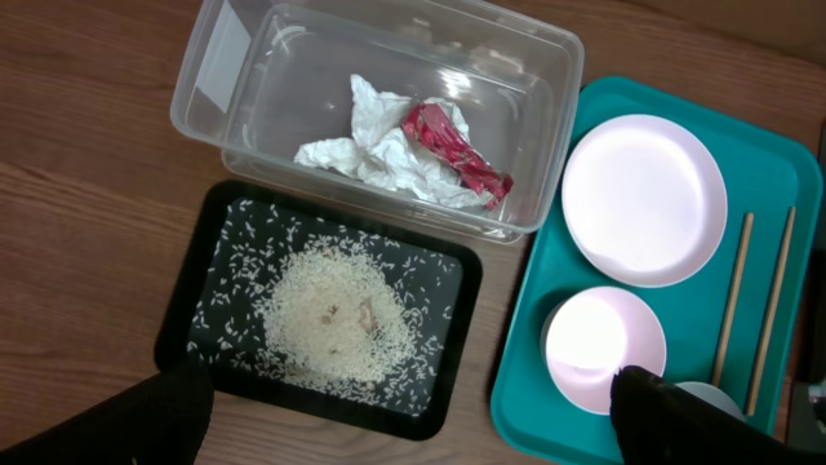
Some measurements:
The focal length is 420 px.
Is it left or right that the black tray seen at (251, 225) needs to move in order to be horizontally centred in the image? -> right
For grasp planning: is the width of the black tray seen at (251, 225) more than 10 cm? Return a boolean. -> true
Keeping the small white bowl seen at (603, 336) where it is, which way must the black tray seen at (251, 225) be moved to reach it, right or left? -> right
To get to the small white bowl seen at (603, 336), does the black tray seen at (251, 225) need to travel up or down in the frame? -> down
